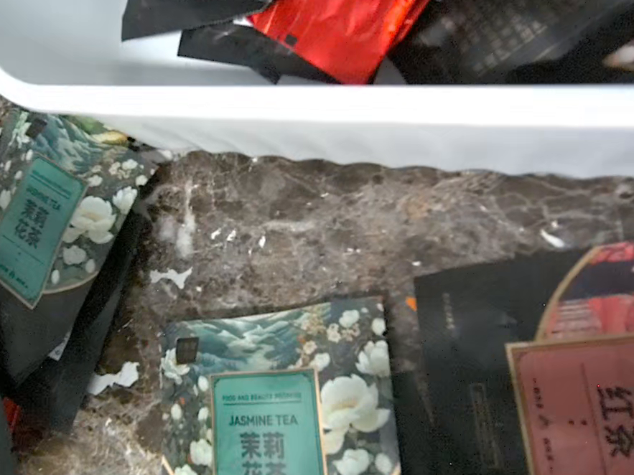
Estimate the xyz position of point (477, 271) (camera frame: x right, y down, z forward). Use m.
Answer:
(0.044, 0.009, 0.143)

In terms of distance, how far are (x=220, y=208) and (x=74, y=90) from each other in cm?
6.8

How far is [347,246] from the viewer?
156 mm

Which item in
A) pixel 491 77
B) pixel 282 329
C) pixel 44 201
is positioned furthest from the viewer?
pixel 44 201

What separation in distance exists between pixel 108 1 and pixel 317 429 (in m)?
0.164

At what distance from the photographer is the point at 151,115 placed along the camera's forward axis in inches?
4.26

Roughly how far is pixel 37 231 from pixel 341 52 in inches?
5.04

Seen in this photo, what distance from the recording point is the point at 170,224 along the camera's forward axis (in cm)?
17.7

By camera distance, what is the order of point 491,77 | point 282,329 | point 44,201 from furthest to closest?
point 44,201
point 282,329
point 491,77

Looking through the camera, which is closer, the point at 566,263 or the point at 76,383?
the point at 566,263

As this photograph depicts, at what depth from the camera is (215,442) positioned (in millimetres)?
154

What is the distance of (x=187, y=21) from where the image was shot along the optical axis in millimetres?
165

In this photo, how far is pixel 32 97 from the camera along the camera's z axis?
0.392 ft

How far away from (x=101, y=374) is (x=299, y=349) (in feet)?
0.267

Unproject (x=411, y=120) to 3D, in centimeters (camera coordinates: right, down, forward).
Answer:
(1.6, -1.9, 9.0)

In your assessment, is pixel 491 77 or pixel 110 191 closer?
pixel 491 77

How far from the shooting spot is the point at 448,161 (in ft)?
0.430

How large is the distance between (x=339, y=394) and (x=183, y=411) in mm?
56

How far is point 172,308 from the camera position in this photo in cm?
17.0

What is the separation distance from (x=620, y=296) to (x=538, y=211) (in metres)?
0.027

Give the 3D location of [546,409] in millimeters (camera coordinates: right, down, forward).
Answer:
(57, 41, 132)

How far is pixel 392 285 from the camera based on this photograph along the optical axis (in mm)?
151
